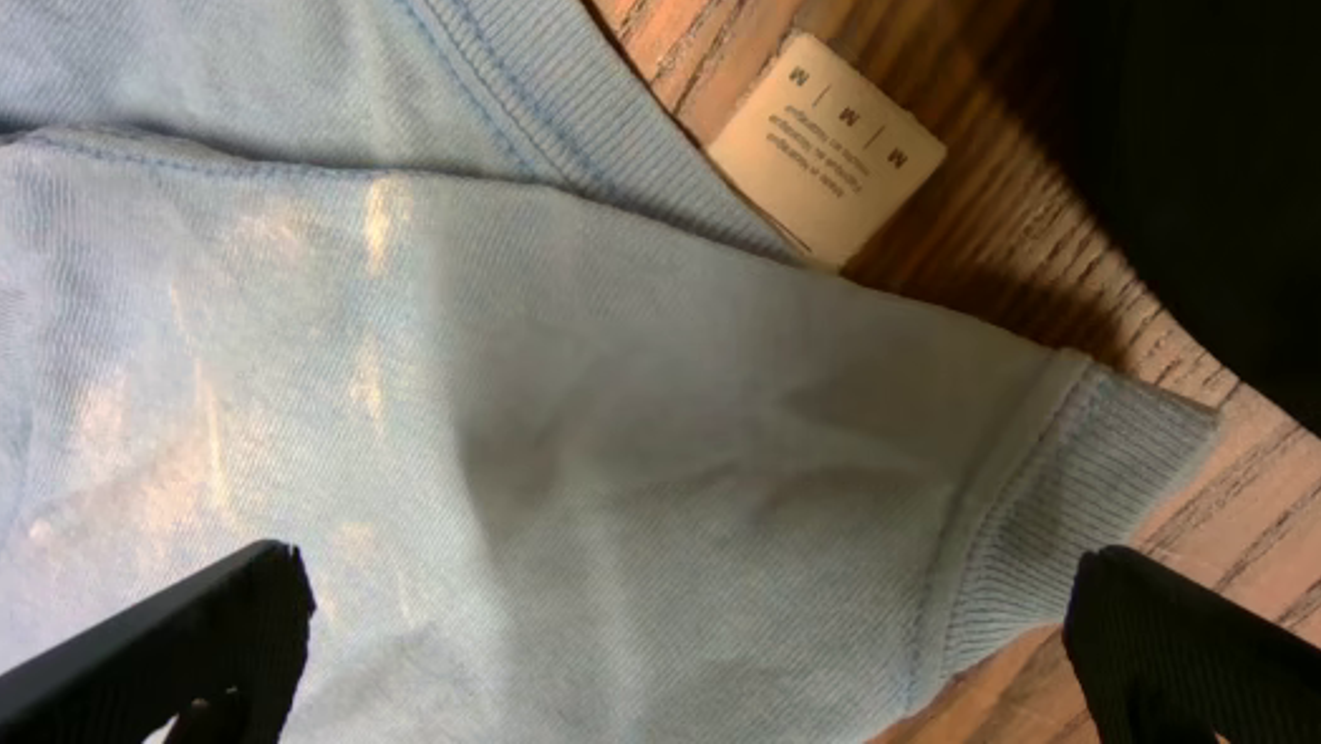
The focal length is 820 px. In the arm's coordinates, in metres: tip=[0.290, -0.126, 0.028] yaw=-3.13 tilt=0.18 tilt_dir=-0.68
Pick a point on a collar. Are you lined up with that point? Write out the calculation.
Collar: at (470, 61)
Spot straight below the gripper: (721, 436)
Offset right in the image ≈ -0.037 m
Offset up in the image ≈ 0.057 m
Image right, in the arm's axes = (cos(yaw), sin(yaw)) = (cos(-3.13), sin(-3.13)) = (-1.000, -0.012)
Image up, in the arm's axes = (-sin(yaw), cos(yaw)) = (0.012, -1.000)
Move = offset right × image right + offset up × image up = -0.037 × (-1.000, -0.012) + 0.057 × (0.012, -1.000) = (0.038, -0.057) m
New position = tip + move = (0.290, -0.126) + (0.038, -0.057) = (0.328, -0.183) m
Length of the move = √(0.038² + (-0.057)²) = 0.069 m
Lined up (within 0.02 m)? 0.069 ≥ 0.02, so no
